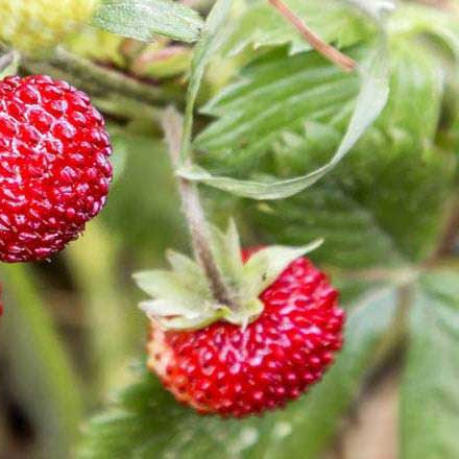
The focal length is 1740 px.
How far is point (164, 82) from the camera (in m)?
0.15
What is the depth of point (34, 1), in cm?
11.8
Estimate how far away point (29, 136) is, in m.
0.12
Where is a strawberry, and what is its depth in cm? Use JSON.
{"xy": [241, 334], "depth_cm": 13.4}
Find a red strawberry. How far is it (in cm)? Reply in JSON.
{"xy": [14, 170], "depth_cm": 12.0}
